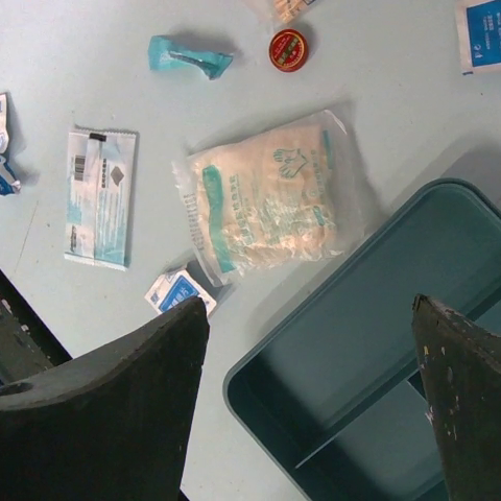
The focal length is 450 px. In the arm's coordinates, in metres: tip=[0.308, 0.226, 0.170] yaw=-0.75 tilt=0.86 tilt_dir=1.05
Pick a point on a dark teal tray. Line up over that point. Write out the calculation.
Dark teal tray: pixel (324, 390)
Going straight down, the gripper lands at: (369, 265)
Gap right in the image ≈ -0.031 m
Gap up in the image ≈ -0.089 m
Image right, in the arm's axes = (cos(yaw), sin(yaw)) = (cos(-0.75), sin(-0.75)) = (0.732, -0.682)
Image up, in the arm's axes = (-sin(yaw), cos(yaw)) = (0.682, 0.732)
Move = gap right * image right + gap up * image up = -0.031 * (0.732, -0.682) + (-0.089) * (0.682, 0.732) = (-0.083, -0.044) m
New position = tip + move = (0.308, 0.226) + (-0.083, -0.044) = (0.225, 0.182) m
Distance to move = sqrt((-0.083)^2 + (-0.044)^2) = 0.094 m
Lined up before moving (within 0.02 m)? 0.094 >= 0.02, so no
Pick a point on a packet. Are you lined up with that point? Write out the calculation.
Packet: pixel (99, 150)
Going straight down, the gripper lands at: (369, 265)
Gap right in the image ≈ -0.206 m
Gap up in the image ≈ 0.084 m
Image right, in the arm's axes = (cos(yaw), sin(yaw)) = (cos(-0.75), sin(-0.75)) = (0.732, -0.682)
Image up, in the arm's axes = (-sin(yaw), cos(yaw)) = (0.682, 0.732)
Move = gap right * image right + gap up * image up = -0.206 * (0.732, -0.682) + 0.084 * (0.682, 0.732) = (-0.094, 0.202) m
New position = tip + move = (0.308, 0.226) + (-0.094, 0.202) = (0.214, 0.428) m
Distance to move = sqrt((-0.094)^2 + 0.202^2) = 0.223 m
Lined up (within 0.02 m)? 0.223 >= 0.02, so no
